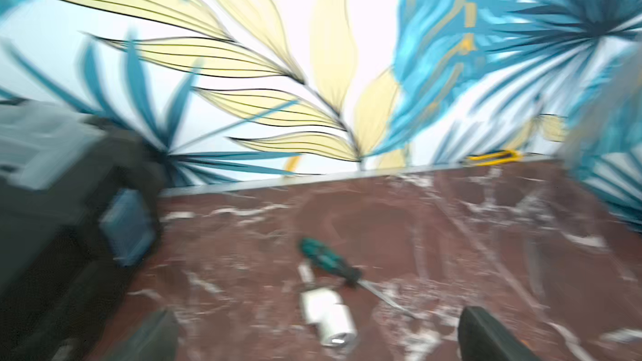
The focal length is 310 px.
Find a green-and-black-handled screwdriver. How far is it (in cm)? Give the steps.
Location: (318, 253)
Edge pixels: (300, 241), (393, 307)
Size in pixels = sqrt((393 - 300)**2 + (307 - 241)**2) = 114 px
Actual size ~ 15.2 cm
Depth = focal length * actual size / size in pixels = 310 * 15.2 / 114 = 41.3 cm
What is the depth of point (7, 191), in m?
0.258
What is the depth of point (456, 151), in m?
0.681
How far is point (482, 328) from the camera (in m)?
0.082
